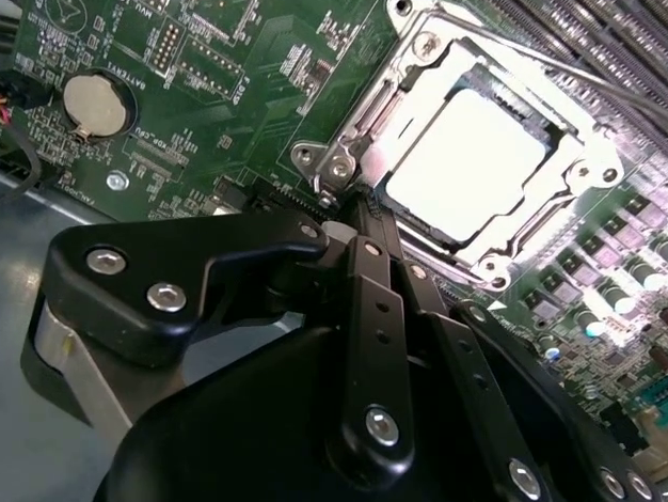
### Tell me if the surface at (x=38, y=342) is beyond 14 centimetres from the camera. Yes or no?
no

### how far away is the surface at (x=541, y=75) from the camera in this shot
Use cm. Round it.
about 13 centimetres

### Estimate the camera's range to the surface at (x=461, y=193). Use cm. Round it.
about 15 centimetres

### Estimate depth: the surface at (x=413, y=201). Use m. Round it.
about 0.15 metres

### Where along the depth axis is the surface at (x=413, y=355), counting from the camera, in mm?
about 101 millimetres

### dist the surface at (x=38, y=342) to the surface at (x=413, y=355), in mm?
about 78 millimetres

